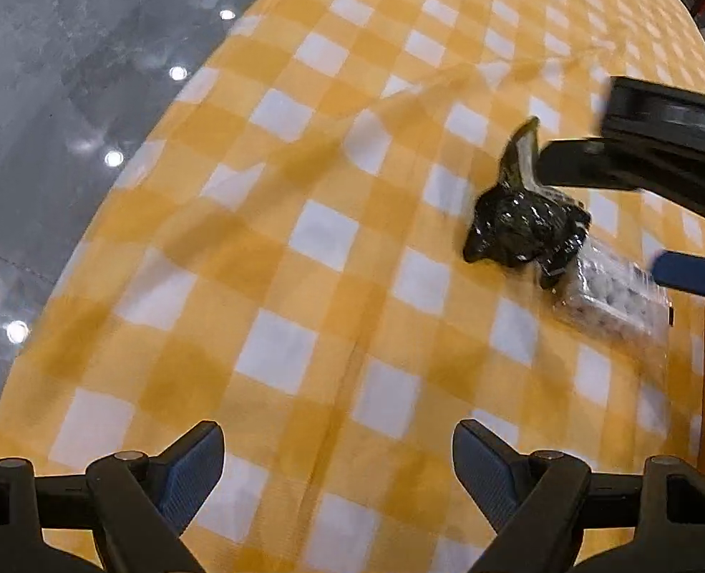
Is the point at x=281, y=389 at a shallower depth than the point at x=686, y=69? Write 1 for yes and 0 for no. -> 1
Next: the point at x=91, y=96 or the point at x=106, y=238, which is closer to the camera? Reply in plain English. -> The point at x=106, y=238 is in front.
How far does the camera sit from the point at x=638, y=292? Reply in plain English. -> 11.5 in or so.
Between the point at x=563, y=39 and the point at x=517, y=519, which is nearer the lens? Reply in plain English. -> That would be the point at x=517, y=519.
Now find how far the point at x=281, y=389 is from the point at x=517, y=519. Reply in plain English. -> About 5.6 in apart.
